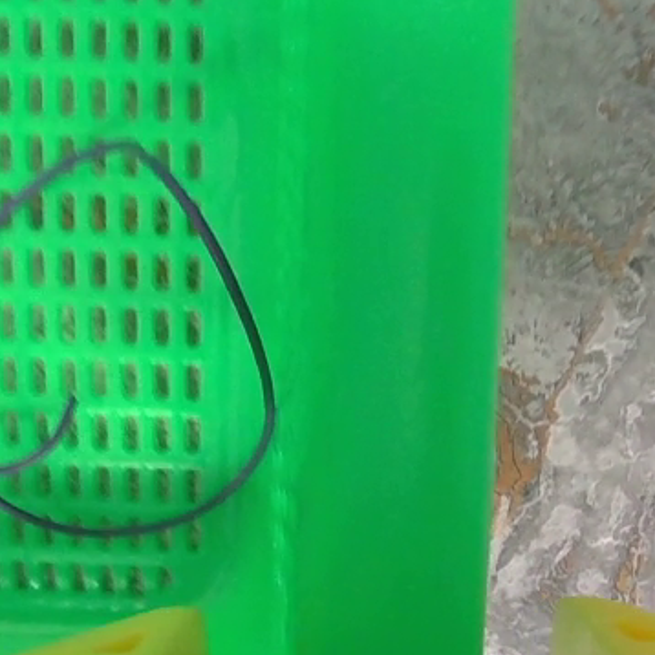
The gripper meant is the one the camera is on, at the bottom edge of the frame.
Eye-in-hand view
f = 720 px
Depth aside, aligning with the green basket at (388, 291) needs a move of zero centimetres to the right and five centimetres up.
